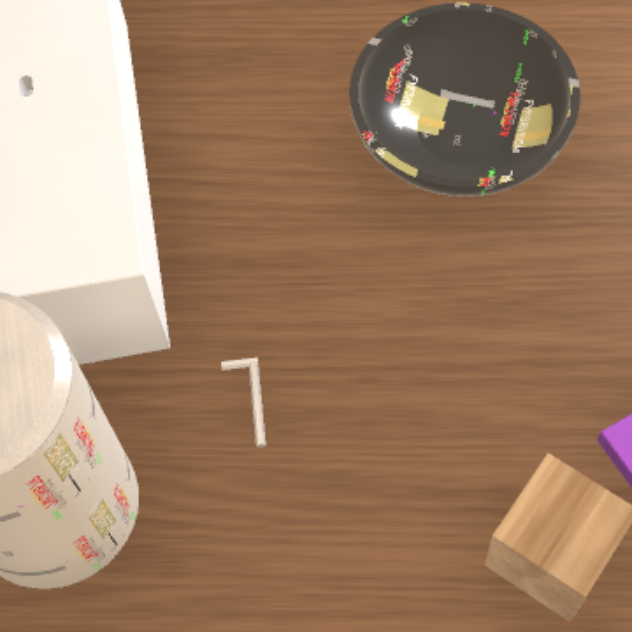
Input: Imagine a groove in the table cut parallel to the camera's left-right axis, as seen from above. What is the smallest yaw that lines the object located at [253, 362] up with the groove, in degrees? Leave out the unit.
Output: 84
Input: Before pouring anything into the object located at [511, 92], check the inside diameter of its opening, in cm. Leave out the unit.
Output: 9.3
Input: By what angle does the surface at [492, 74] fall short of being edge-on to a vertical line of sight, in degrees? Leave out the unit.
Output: 61
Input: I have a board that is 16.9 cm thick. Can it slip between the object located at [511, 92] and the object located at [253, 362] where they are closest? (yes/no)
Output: No
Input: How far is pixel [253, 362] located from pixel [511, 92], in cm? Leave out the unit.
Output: 17.7
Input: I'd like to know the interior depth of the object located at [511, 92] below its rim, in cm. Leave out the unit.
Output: 2.7
